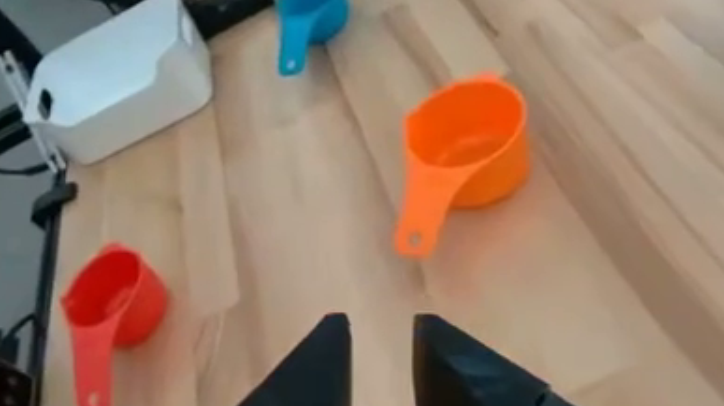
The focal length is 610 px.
Prompt: Estimate depth: pixel (579, 401).
A) 623 millimetres
B) 338 millimetres
C) 184 millimetres
Response: B

Prompt: Estimate depth: pixel (345, 148).
A) 540 millimetres
B) 1106 millimetres
Response: A

Prompt: Estimate depth: pixel (399, 141).
A) 520 millimetres
B) 976 millimetres
C) 148 millimetres
D) 277 millimetres
Response: A

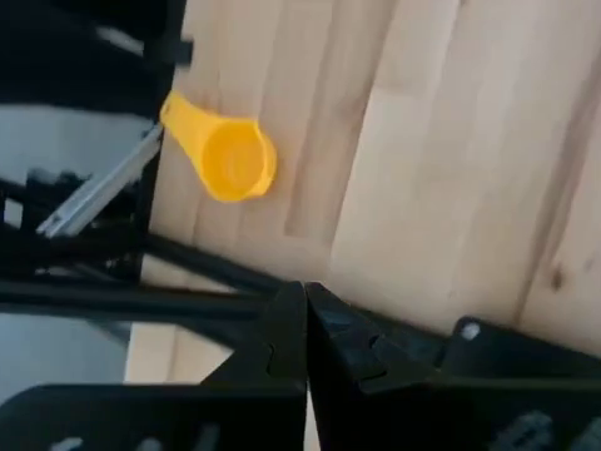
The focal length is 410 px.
Prompt: Estimate depth: pixel (338, 311).
A) 44 millimetres
B) 87 millimetres
C) 62 millimetres
Response: B

Prompt: Estimate depth: pixel (564, 137).
A) 180 millimetres
B) 398 millimetres
C) 268 millimetres
Response: C

Prompt: Estimate depth: pixel (175, 55).
A) 525 millimetres
B) 1042 millimetres
C) 372 millimetres
D) 740 millimetres
Response: C

